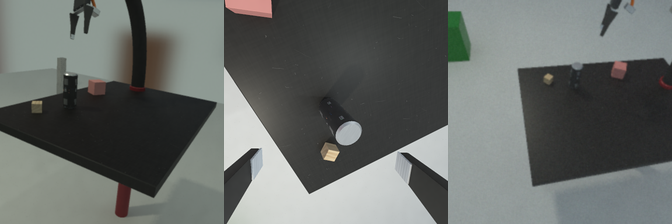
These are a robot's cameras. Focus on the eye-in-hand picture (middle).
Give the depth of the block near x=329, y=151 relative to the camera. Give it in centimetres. 42.7
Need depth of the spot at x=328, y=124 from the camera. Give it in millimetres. 328
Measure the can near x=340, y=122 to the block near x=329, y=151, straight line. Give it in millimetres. 163
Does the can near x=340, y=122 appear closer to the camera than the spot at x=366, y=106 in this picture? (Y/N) Y
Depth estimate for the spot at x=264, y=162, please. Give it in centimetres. 141.3
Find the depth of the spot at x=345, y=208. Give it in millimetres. 2143
